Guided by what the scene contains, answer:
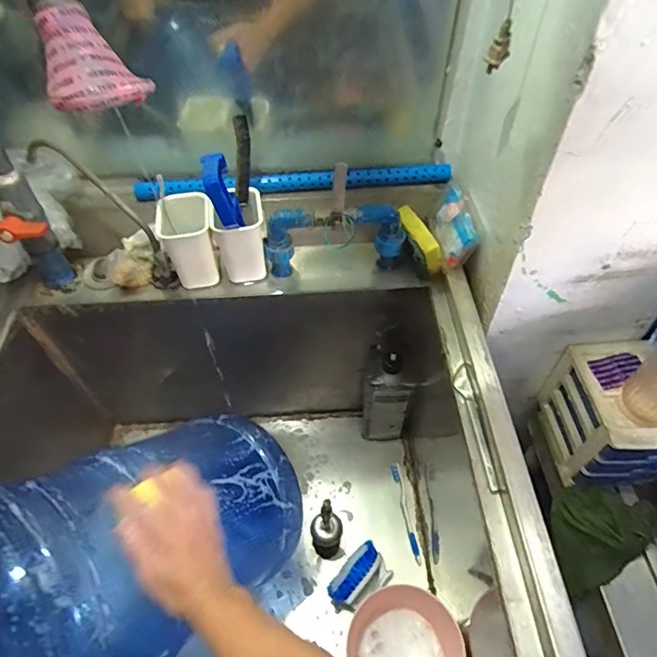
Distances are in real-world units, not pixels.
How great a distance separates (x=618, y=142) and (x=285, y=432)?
782 millimetres

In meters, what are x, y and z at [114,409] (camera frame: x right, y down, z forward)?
(-0.426, 0.160, 0.971)

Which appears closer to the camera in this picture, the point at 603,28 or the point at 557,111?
the point at 603,28

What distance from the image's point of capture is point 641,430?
2.145 feet

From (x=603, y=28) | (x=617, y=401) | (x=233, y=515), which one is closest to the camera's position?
(x=603, y=28)

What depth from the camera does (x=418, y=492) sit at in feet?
3.135

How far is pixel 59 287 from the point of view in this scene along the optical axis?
75.0 cm

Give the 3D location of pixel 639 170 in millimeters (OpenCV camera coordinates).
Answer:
(319, -162, 501)

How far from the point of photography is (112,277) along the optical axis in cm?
73.8

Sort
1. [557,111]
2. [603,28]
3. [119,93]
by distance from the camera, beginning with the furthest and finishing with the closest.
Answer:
[557,111] > [603,28] > [119,93]

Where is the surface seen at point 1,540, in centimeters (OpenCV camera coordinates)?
(-29.7, 19.3, 44.4)

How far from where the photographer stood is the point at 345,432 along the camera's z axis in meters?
1.033

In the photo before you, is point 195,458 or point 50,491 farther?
point 195,458

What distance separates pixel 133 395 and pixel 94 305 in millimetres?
277

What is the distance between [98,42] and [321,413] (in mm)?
840

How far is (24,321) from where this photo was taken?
0.730 metres

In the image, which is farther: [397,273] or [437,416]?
[437,416]

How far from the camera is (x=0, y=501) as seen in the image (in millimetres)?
462

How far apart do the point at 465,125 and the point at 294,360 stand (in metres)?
0.483

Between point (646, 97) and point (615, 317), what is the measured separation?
0.353 meters

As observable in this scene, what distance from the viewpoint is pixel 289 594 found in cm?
85.8

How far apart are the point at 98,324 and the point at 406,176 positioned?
587 millimetres

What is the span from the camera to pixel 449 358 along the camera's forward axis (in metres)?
0.661
